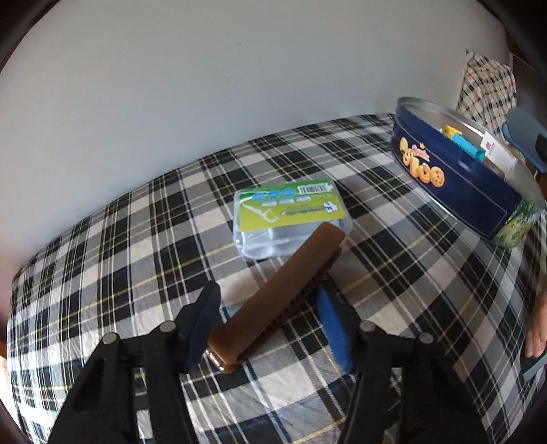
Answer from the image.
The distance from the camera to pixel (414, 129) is 15.7cm.
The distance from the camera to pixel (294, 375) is 9.4cm.
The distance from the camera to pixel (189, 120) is 21.1cm.
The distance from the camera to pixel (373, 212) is 16.3cm.
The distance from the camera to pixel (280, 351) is 10.4cm.
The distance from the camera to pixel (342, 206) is 13.6cm.
